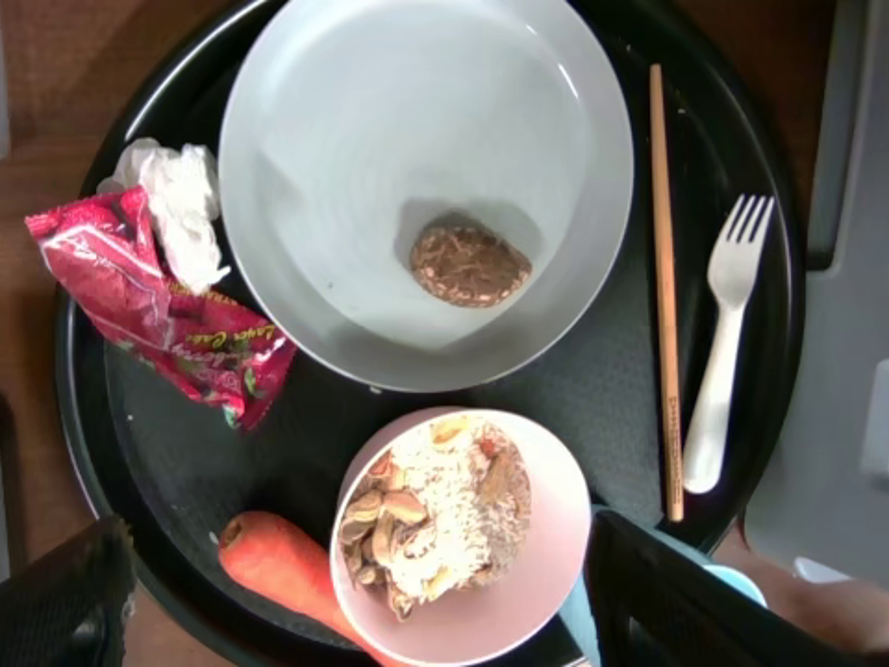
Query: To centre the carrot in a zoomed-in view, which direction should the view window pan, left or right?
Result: left
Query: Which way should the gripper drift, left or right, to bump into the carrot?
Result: left
